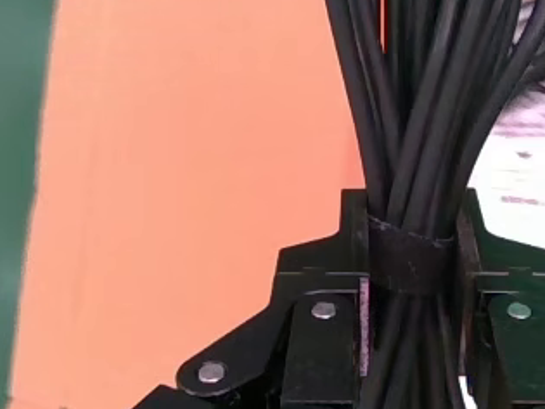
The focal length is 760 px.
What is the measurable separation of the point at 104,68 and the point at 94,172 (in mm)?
65

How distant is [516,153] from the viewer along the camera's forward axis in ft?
0.931

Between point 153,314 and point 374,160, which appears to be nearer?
point 374,160

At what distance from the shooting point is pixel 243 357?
0.114m

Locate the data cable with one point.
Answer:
[419,37]

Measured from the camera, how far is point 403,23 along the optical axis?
0.484 ft

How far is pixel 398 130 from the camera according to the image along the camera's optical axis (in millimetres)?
149

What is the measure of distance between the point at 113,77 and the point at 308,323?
15.16 inches

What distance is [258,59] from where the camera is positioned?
38.3 centimetres

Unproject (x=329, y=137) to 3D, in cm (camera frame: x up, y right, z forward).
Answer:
(3.1, 2.7, 34.5)

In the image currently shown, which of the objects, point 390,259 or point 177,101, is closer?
point 390,259

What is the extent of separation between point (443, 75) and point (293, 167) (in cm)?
22.2

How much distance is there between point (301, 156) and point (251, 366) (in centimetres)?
25.1

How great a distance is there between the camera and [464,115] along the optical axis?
0.474 feet

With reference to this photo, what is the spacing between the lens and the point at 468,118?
146 millimetres

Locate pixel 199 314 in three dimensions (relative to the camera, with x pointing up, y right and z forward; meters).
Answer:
(-0.058, -0.036, 0.404)

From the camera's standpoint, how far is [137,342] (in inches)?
17.47
